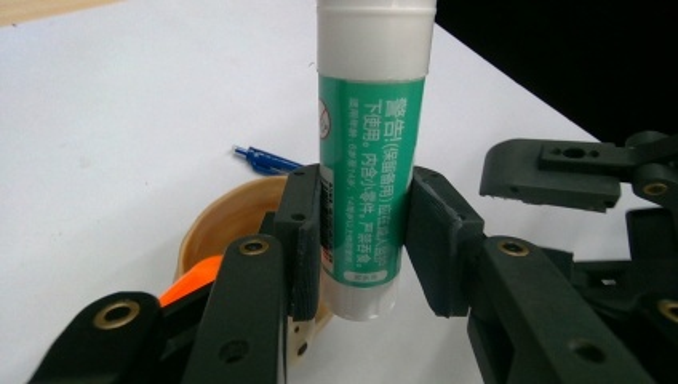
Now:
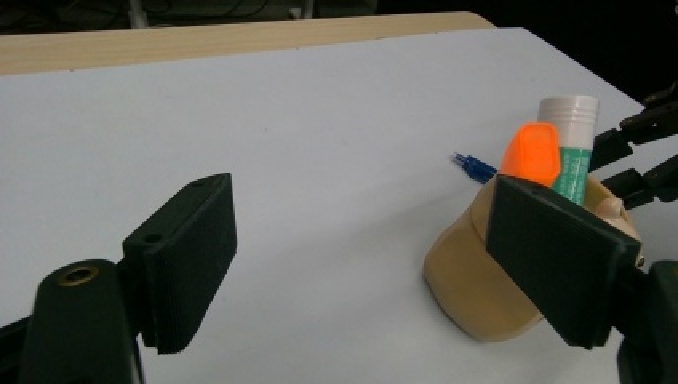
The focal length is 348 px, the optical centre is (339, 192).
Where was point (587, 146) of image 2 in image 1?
moved
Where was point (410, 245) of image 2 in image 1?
hidden
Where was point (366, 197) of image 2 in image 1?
[112, 238]
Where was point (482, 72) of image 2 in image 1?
[286, 25]
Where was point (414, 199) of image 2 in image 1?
[181, 222]
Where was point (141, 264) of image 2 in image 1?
on the gripper
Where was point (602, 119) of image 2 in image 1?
[417, 64]
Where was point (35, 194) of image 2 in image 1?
out of view
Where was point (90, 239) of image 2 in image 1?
out of view
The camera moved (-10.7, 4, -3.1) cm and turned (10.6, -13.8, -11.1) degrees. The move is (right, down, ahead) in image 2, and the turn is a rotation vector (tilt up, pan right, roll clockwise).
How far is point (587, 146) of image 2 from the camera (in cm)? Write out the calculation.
Match in image 1: it moved, so can't triangulate
Estimated depth ≈ 16.7 cm
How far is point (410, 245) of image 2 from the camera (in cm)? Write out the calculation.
Match in image 1: hidden, so can't triangulate
Estimated depth ≈ 23.2 cm
